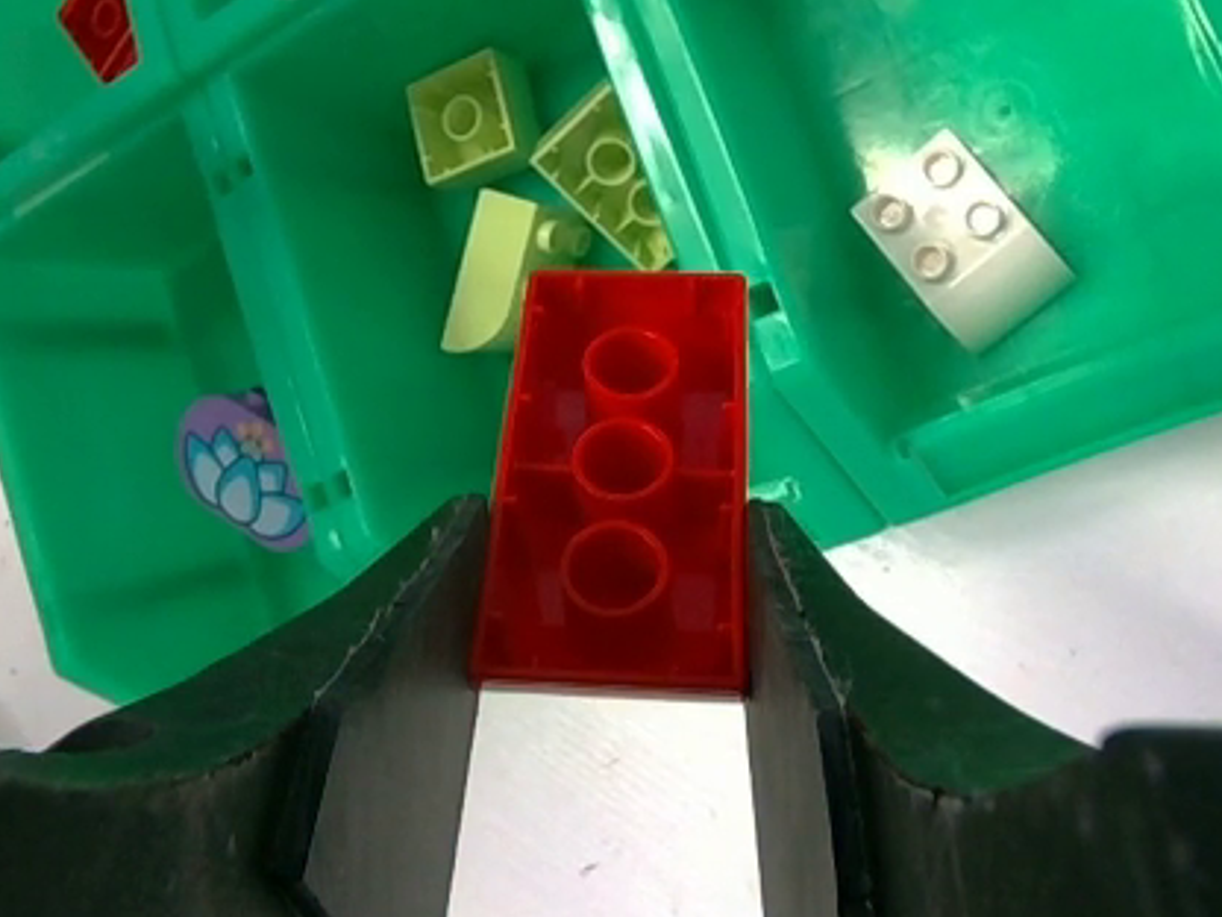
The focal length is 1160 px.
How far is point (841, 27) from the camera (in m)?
0.315
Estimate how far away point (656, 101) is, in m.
0.254
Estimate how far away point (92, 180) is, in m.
0.335
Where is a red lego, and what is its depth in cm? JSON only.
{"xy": [621, 483], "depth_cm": 14.9}
